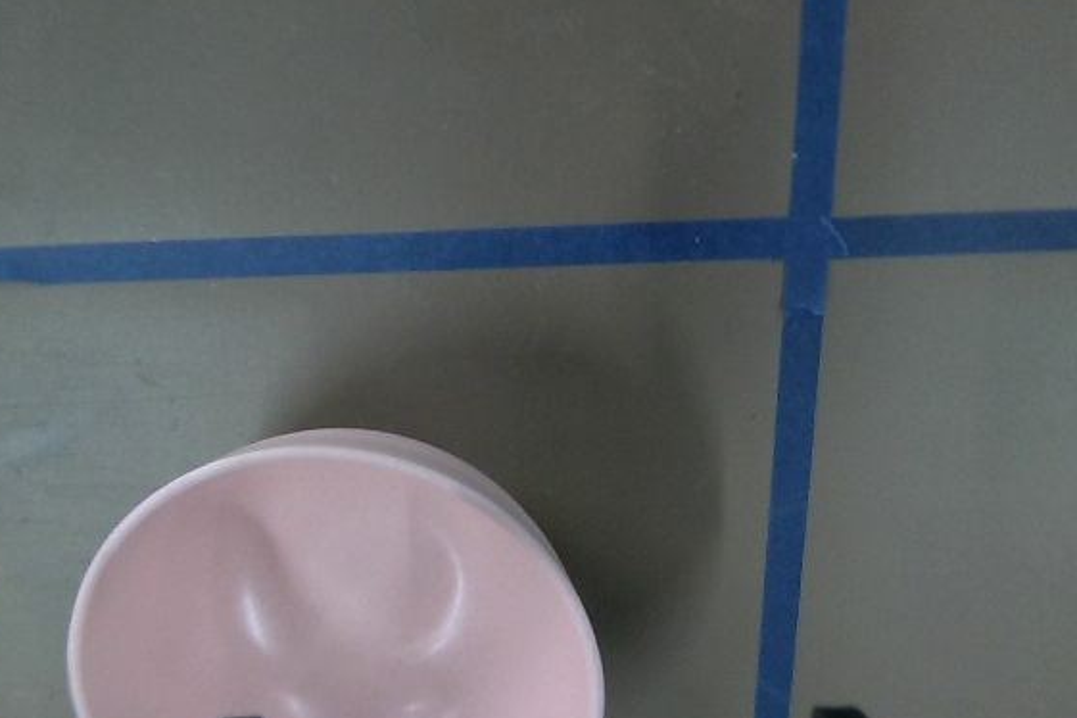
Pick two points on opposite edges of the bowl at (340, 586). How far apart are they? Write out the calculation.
True size ≈ 11.6 cm
Edges: (68, 649), (596, 649)
Apparent size = 596 - 68 = 528 px
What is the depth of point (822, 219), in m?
0.207
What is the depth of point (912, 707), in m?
0.247
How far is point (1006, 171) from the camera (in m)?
0.201
